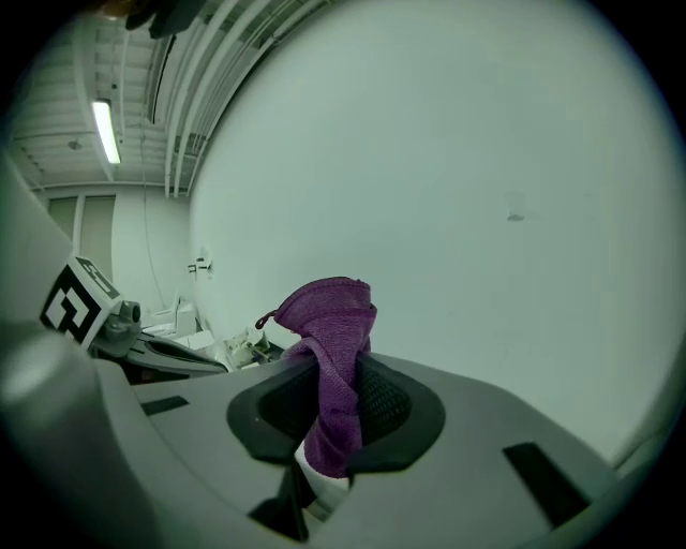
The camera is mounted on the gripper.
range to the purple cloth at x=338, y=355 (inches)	4
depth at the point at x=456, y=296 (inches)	9
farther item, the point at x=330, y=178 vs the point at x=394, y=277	point at x=330, y=178
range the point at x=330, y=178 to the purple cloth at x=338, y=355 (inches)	15
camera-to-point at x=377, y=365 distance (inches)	3
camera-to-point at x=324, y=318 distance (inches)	4
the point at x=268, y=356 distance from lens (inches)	17
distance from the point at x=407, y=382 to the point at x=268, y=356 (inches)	20
